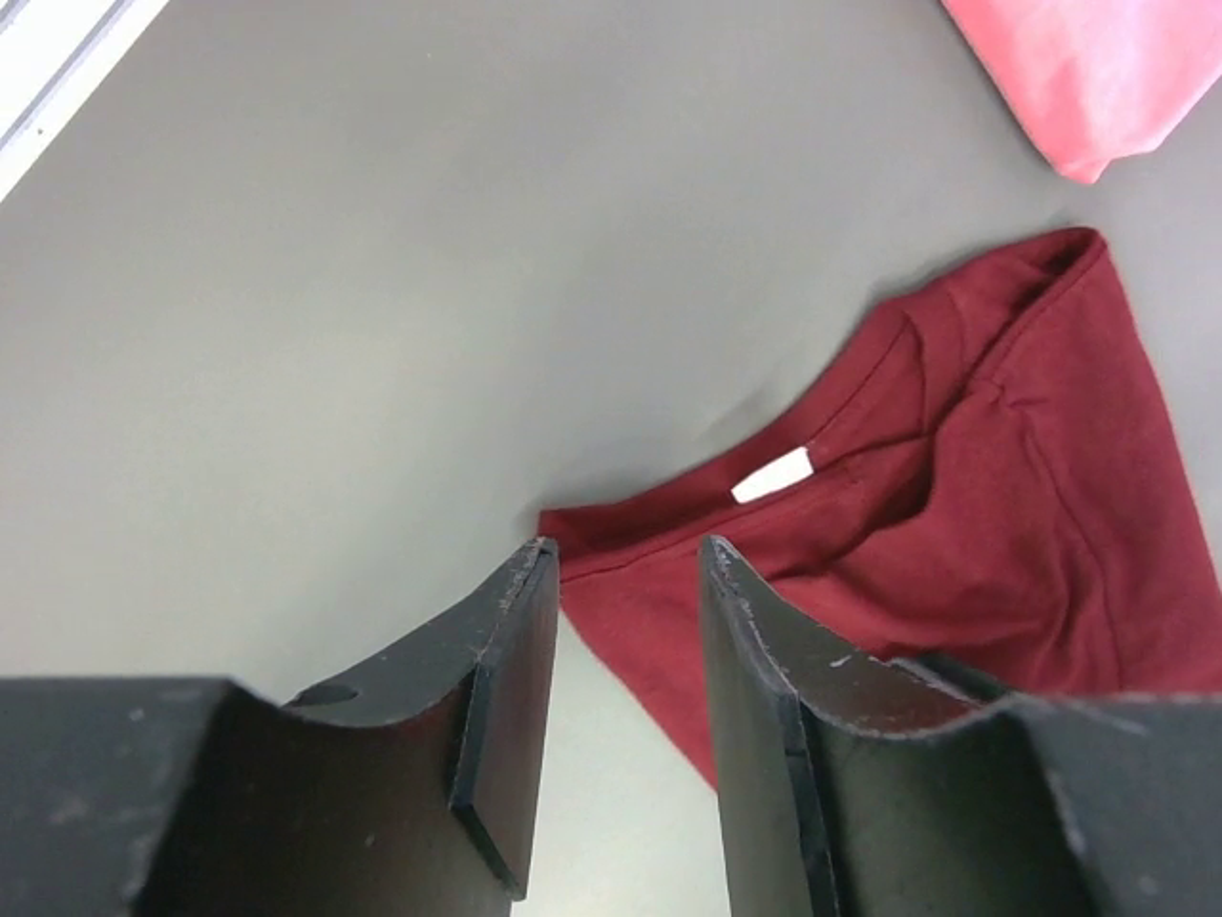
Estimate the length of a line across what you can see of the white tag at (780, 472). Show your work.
Physical size: about 3.4 cm
Opposite edges: (733, 496), (808, 459)
Apparent size = sqrt((808 - 733)^2 + (496 - 459)^2) = 84 px
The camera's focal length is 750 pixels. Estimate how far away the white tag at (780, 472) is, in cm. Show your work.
Depth = focal length * physical size / apparent size = 750 * 3.4 / 84 = 30.4 cm
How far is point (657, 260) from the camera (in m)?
0.28
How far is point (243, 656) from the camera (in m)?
0.29
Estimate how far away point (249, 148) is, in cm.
25.1
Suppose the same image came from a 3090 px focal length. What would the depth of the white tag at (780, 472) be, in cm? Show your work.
Depth = focal length * physical size / apparent size = 3090 * 3.4 / 84 = 125.1 cm
